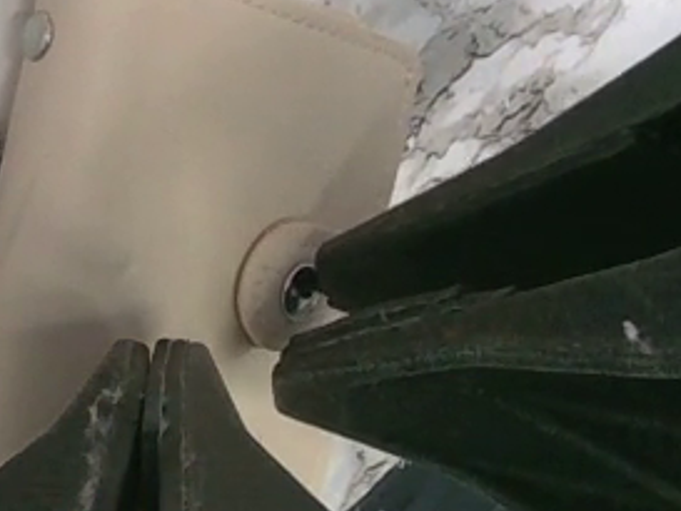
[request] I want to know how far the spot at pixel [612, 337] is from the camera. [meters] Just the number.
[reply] 0.117
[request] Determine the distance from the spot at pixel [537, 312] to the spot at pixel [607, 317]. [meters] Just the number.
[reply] 0.010
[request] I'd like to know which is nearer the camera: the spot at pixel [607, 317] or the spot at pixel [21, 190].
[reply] spot at pixel [607, 317]
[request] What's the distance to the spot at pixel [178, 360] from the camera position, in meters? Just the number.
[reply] 0.132
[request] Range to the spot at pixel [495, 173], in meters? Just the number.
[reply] 0.150
